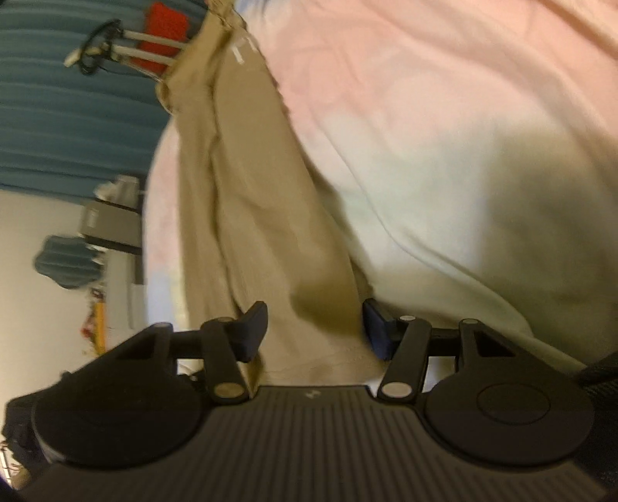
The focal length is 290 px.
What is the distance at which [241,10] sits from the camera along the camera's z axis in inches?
13.22

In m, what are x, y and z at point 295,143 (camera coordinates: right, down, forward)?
(-0.014, -0.073, 0.204)

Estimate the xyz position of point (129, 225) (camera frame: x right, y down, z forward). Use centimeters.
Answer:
(-102.3, -9.4, 136.4)

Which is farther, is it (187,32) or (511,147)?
(187,32)

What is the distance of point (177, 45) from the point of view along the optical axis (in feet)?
3.040

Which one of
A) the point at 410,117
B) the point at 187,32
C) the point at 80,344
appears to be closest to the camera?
the point at 410,117

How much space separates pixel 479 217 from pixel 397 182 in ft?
0.159

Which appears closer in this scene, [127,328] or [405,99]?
[405,99]

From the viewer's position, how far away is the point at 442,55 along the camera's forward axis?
0.396ft

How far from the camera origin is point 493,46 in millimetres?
97

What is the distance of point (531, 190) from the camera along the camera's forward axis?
0.317ft

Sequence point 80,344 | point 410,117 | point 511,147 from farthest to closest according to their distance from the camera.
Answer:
point 80,344 → point 410,117 → point 511,147

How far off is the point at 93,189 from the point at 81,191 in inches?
4.12

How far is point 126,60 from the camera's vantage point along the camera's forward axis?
790mm

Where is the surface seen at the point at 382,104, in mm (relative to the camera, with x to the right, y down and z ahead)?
(40, -79, 150)

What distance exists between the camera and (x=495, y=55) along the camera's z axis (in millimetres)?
98

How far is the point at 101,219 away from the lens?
1.213m

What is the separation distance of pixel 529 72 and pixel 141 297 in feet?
5.160

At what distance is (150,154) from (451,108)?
6.593 feet

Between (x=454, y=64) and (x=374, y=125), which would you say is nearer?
(x=454, y=64)

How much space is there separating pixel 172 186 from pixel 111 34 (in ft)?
3.057

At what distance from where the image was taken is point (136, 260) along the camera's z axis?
1.344 m

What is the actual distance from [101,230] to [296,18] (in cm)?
141.9
